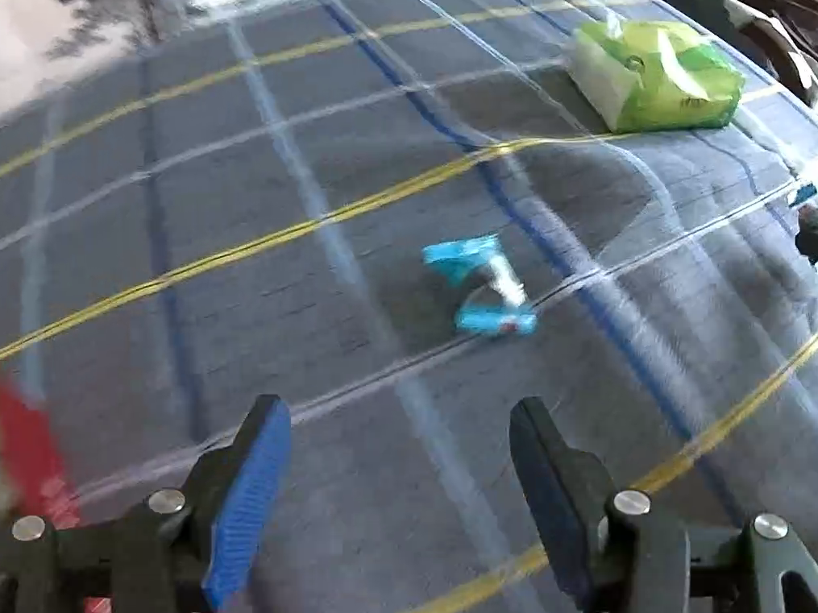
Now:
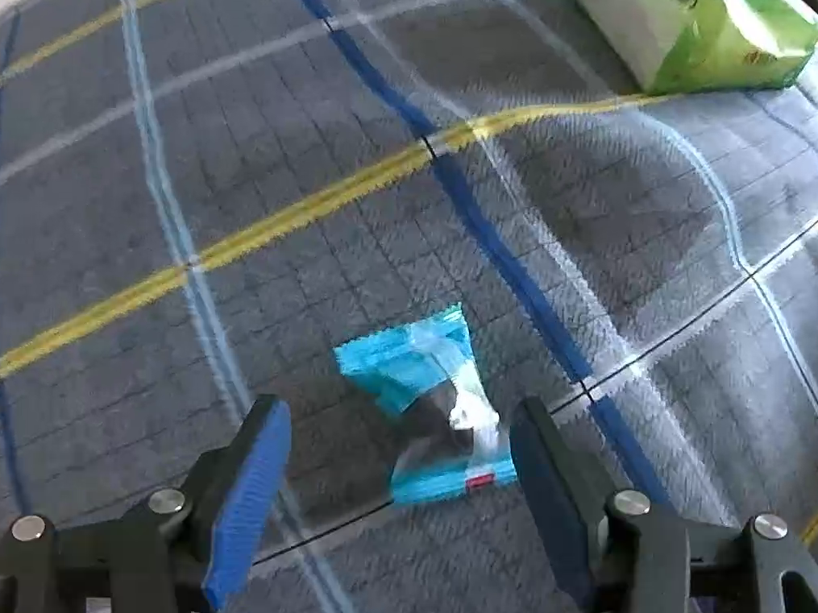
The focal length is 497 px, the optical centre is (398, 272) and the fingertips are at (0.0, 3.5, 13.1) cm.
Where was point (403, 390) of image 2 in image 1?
[463, 266]
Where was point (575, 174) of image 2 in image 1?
[562, 174]
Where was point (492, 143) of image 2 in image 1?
[511, 157]
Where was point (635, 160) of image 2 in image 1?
[600, 166]
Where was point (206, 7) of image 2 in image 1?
[314, 70]
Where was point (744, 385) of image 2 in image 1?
[681, 295]
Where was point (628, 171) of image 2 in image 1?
[595, 172]
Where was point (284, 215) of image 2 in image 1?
[384, 193]
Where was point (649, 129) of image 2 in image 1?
[611, 150]
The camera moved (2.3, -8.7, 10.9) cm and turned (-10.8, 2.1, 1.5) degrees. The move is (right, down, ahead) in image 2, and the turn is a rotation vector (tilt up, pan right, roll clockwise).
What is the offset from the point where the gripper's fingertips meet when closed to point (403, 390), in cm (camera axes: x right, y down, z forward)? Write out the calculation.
In image 1: (463, 266)
Lens distortion: small
Corrected for the turn = (463, 266) rotated by (10.8, -2.1, -1.5) degrees = (444, 170)
Parallax in y = 170 - 390 = -220 px
Pixels from centre = 170 - 272 = -102 px
Depth = (focal length * move down - pixels from centre * move ahead) / parallax = (497 * (-8.7) - (-102) * 10.9) / (-220) = (-4323.9 - (-1111.8)) / (-220) = -3212.1 / (-220) = 14.6 cm
Right of the camera = (x - centre x) * depth / focal length = (403 - 398) * 14.6 / 497 = 0.1 cm
Down from the camera = (y - centre y) * depth / focal length = (390 - 272) * 14.6 / 497 = 3.5 cm
From the fingertips = (right, down, depth) - fingertips = (0.1, 3.5, 14.6) - (0.0, 3.5, 13.1) = (0.1, 0.0, 1.5) cm
Would the fingertips close on that exact spot? maybe
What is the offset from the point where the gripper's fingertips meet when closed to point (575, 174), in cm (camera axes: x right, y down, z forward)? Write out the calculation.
In image 1: (562, 174)
Lens distortion: small
Corrected for the turn = (562, 174) rotated by (10.8, -2.1, -1.5) degrees = (547, 69)
Parallax in y = 69 - 174 = -105 px
Pixels from centre = 69 - 272 = -203 px
Depth = (focal length * move down - pixels from centre * move ahead) / parallax = (497 * (-8.7) - (-203) * 10.9) / (-105) = (-4323.9 - (-2212.7)) / (-105) = -2111.2 / (-105) = 20.1 cm
Right of the camera ~ 7.6 cm
Down from the camera ~ -4.2 cm
From the fingertips = (right, down, depth) - fingertips = (7.6, -4.2, 20.1) - (0.0, 3.5, 13.1) = (7.6, -7.7, 7.0) cm
Would the fingertips close on that exact spot? no
